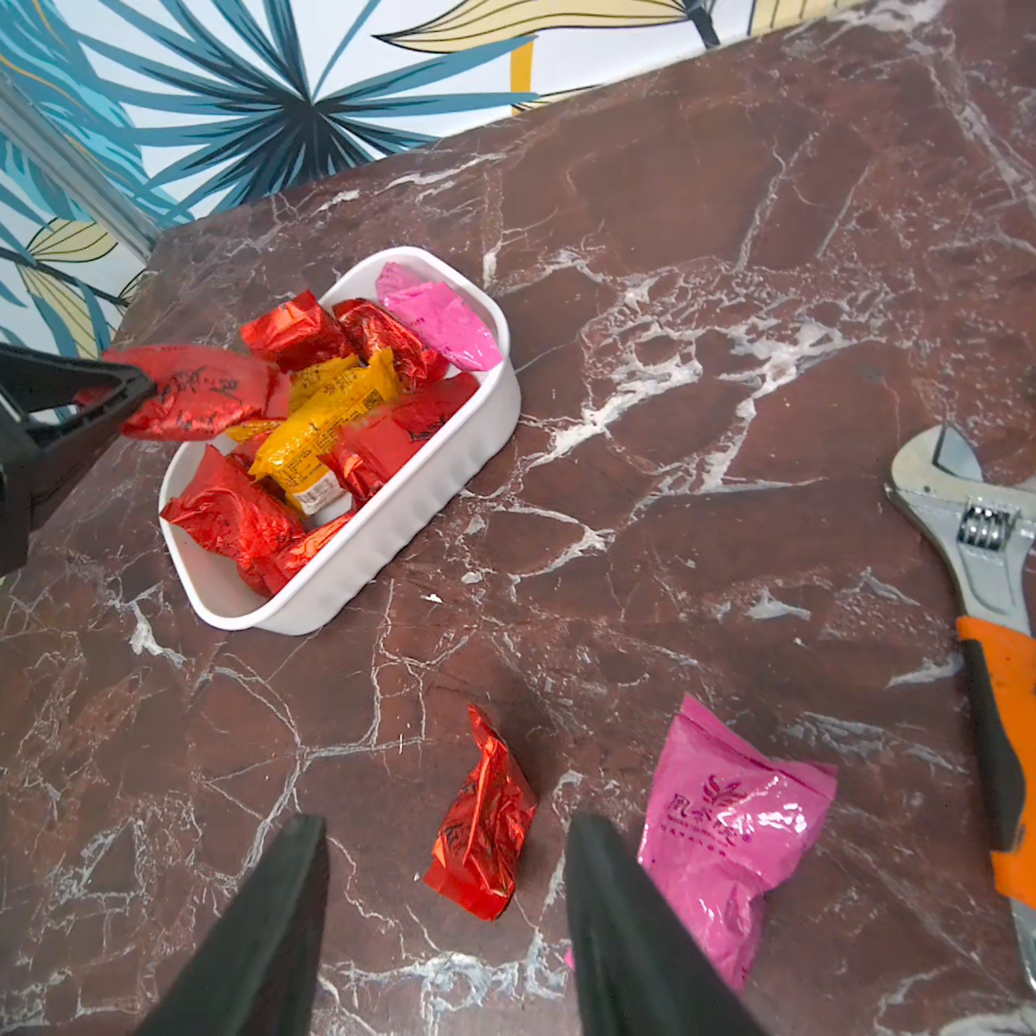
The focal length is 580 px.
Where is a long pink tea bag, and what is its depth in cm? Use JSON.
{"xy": [735, 811], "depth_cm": 21.2}
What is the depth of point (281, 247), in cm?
58.6
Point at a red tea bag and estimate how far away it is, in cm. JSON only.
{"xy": [487, 822], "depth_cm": 26.4}
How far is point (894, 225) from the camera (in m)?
0.32
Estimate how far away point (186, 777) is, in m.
0.38
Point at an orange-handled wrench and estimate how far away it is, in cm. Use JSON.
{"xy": [982, 520], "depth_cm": 24.5}
